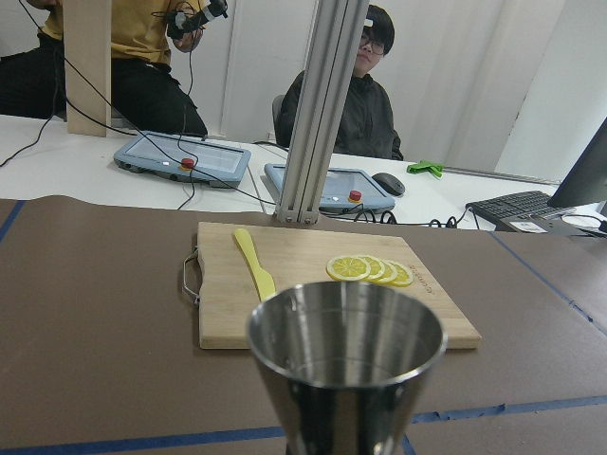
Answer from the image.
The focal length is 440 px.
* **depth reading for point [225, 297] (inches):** 19.3
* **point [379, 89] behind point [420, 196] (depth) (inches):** 19.6
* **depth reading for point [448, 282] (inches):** 26.2
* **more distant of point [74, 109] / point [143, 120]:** point [143, 120]
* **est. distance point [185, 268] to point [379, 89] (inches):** 56.3
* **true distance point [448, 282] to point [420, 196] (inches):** 25.0
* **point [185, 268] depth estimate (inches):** 21.5
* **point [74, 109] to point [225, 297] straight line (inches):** 35.0
